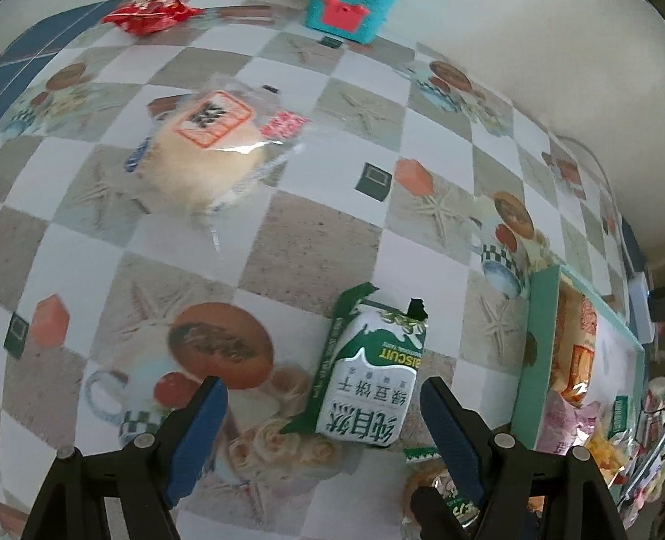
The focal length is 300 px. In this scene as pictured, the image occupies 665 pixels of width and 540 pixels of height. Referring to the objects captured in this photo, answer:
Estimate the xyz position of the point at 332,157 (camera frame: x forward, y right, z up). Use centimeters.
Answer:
(17.9, 0.1, 7.1)

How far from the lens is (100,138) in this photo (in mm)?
141

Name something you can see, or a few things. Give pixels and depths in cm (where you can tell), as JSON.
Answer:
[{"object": "green-and-white biscuit packet", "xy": [366, 381], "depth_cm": 12.0}, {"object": "red packet", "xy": [148, 13]}, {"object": "wrapped bun", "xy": [205, 154], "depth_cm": 10.4}]

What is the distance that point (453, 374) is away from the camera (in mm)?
160

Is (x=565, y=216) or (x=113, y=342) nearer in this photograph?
(x=113, y=342)

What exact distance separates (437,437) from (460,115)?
270mm

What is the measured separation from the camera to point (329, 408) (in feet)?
0.370

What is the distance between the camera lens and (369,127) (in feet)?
0.643

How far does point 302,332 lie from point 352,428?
2.07 inches

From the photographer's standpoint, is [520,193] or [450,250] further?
[520,193]

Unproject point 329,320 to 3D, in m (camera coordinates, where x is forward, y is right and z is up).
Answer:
(0.149, -0.001, -0.025)

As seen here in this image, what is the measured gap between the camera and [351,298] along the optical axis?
14.2 cm

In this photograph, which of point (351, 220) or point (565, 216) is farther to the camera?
point (565, 216)

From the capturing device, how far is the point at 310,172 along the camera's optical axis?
17.1cm

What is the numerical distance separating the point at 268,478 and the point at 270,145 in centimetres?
15.8

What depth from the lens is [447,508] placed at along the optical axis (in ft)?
0.319

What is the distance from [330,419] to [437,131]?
225 millimetres

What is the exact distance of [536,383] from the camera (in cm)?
15.5
